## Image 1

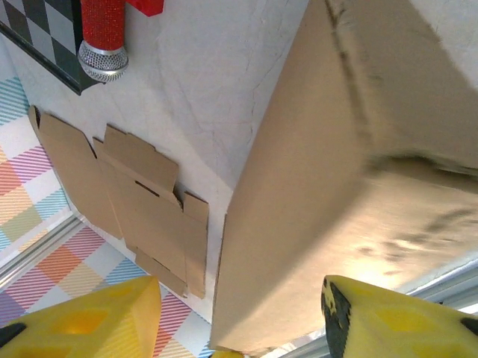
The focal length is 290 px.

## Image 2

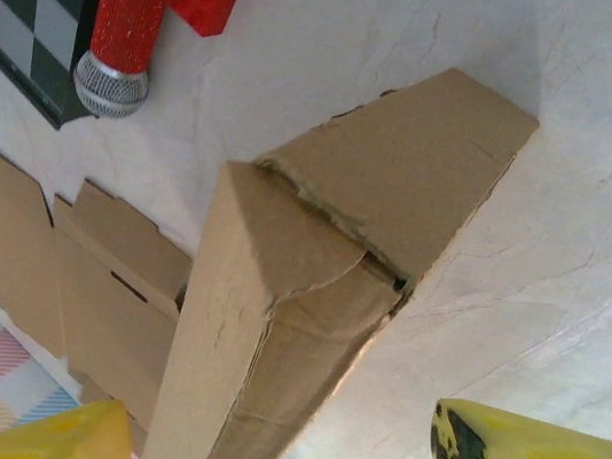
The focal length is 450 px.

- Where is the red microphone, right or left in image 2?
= left
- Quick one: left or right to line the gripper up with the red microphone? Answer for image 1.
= left
